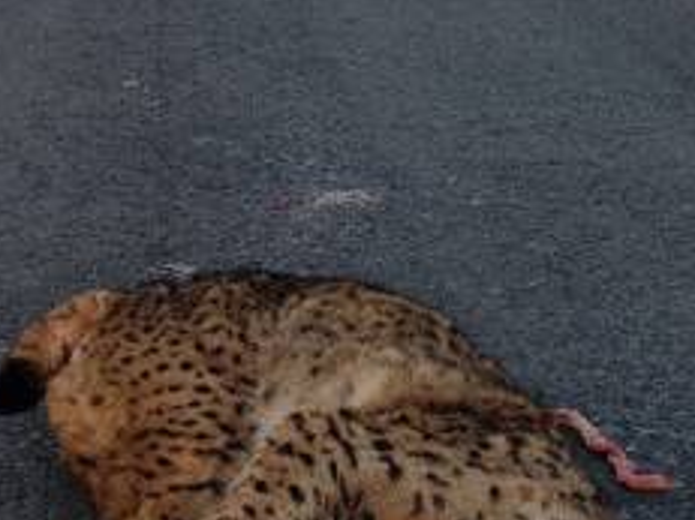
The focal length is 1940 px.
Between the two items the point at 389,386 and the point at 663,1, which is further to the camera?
the point at 663,1

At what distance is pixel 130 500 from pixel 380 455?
1.11ft

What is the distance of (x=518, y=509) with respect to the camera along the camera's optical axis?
2.18 meters

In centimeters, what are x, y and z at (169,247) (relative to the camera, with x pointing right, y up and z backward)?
(-33, 2, -355)

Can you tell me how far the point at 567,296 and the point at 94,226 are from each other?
922 millimetres

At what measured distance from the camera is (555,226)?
3808mm

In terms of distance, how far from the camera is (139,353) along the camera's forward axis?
101 inches

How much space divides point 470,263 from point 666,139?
1.14m

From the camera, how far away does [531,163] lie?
4.29m

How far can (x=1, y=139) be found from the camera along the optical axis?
4.39 metres

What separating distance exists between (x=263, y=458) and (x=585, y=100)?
2.84m

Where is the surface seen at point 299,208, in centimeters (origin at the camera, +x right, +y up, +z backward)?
(-10, 10, -383)

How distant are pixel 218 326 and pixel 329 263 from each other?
0.88 metres

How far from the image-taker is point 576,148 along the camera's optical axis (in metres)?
4.43

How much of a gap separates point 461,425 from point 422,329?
1.02 ft

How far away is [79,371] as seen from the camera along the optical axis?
8.56 ft

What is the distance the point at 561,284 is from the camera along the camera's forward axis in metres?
3.46

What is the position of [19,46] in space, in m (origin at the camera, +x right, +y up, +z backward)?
(-0.94, 0.61, -5.48)

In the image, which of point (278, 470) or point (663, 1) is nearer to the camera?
point (278, 470)

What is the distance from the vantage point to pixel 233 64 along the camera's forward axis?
17.3ft
